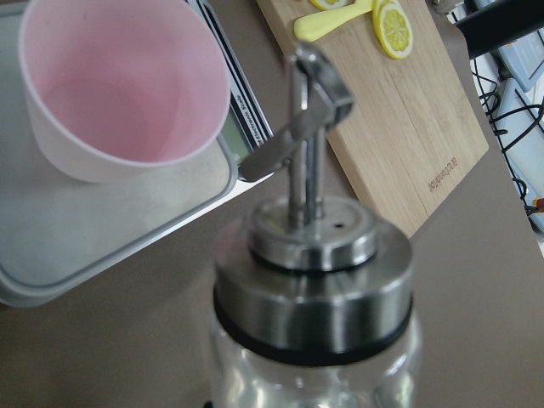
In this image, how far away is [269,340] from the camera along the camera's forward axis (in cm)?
16.3

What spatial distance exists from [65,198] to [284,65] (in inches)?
8.85

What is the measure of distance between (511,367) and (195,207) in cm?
47.6

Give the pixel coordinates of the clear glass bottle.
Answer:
[314, 280]

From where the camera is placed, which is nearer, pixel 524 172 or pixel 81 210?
pixel 81 210

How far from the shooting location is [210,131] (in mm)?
163

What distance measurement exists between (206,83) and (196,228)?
0.434 feet

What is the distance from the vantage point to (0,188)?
187 mm

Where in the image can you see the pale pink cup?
[119,94]

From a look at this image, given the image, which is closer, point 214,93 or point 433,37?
point 214,93

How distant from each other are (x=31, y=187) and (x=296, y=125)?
0.452 feet

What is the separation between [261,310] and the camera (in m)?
0.160

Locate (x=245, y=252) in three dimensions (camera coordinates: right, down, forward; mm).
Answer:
(-13, 22, 179)

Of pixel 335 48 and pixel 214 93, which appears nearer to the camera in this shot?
pixel 214 93

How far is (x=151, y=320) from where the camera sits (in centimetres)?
25.5

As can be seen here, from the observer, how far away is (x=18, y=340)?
0.701 ft

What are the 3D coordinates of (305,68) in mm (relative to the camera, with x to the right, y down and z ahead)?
(12, -49, 143)

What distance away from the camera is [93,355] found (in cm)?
23.3

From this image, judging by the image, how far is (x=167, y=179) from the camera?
0.771 ft
